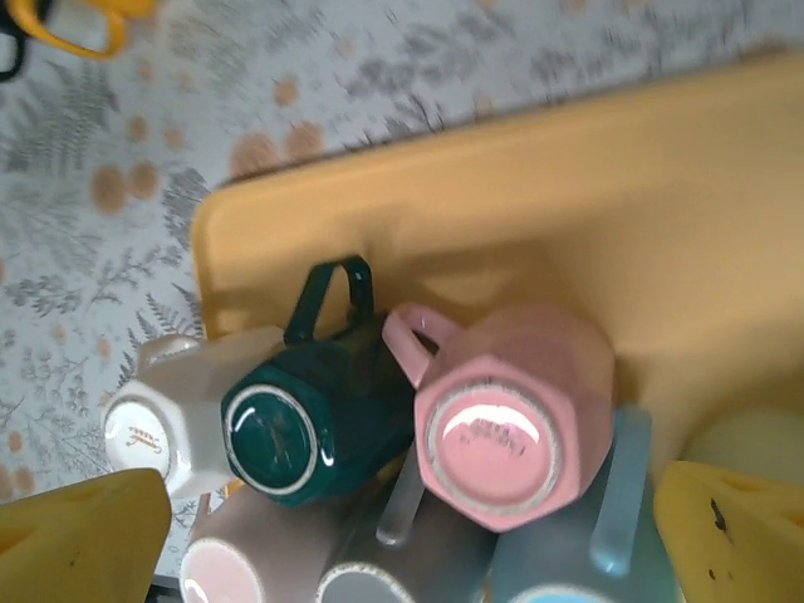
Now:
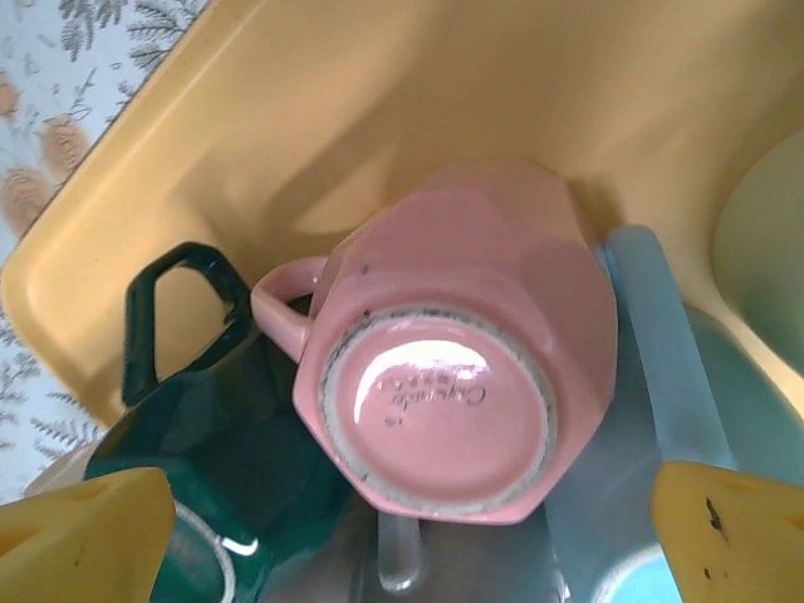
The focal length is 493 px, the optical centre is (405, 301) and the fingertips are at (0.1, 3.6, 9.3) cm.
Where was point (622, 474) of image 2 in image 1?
[559, 544]
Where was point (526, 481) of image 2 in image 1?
[519, 508]
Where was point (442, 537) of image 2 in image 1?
[424, 524]
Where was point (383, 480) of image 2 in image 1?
[440, 468]
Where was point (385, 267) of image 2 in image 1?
[509, 361]
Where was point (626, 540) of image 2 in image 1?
[547, 579]
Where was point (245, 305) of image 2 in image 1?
[367, 315]
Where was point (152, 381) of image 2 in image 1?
[309, 336]
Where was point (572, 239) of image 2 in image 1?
[606, 395]
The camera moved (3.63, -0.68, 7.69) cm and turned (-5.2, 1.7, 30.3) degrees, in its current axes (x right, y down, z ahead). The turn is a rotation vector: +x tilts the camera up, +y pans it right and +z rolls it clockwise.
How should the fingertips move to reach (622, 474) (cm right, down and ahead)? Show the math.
Match in image 1: (559, 544)
Lens distortion: small
Corrected for the turn = (559, 544) rotated by (5.2, -1.7, -30.3) degrees = (625, 389)
Disparity in y = 389 - 474 = -85 px
Pixels from centre = 389 - 301 = 88 px
Depth = (focal length × move down - pixels from centre × move ahead) / disparity = (493 × (-0.68) - 88 × 7.69) / (-85) = (-335.24 - 676.72) / (-85) = -1011.96 / (-85) = 11.9 cm
Right of the camera = (x - centre x) × depth / focal length = (622 - 405) × 11.9 / 493 = 5.2 cm
Down from the camera = (y - centre y) × depth / focal length = (474 - 301) × 11.9 / 493 = 4.2 cm
From the fingertips = (right, down, depth) - fingertips = (5.2, 4.2, 11.9) - (0.1, 3.6, 9.3) = (5.1, 0.6, 2.6) cm
Is that point where the fingertips would close? no
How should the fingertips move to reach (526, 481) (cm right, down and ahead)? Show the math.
Match in image 1: (519, 508)
Lens distortion: small
Corrected for the turn = (519, 508) rotated by (5.2, -1.7, -30.3) degrees = (576, 380)
Disparity in y = 380 - 481 = -101 px
Pixels from centre = 380 - 301 = 79 px
Depth = (focal length × move down - pixels from centre × move ahead) / disparity = (493 × (-0.68) - 79 × 7.69) / (-101) = (-335.24 - 607.51) / (-101) = -942.75 / (-101) = 9.3 cm
Right of the camera = (x - centre x) × depth / focal length = (526 - 405) × 9.3 / 493 = 2.3 cm
Down from the camera = (y - centre y) × depth / focal length = (481 - 301) × 9.3 / 493 = 3.4 cm
From the fingertips = (right, down, depth) - fingertips = (2.3, 3.4, 9.3) - (0.1, 3.6, 9.3) = (2.2, -0.2, 0.0) cm
Is that point where the fingertips would close? maybe
